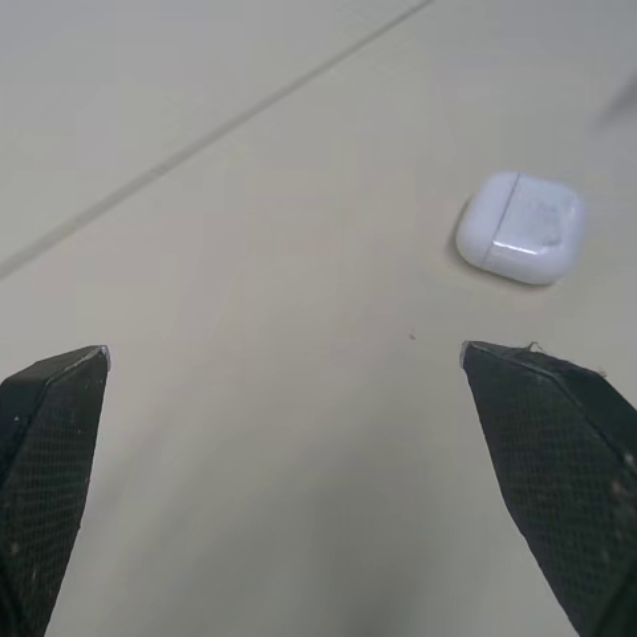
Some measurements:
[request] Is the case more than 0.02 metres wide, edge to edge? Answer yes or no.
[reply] Yes
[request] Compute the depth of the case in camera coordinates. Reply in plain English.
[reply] Roughly 0.204 metres.
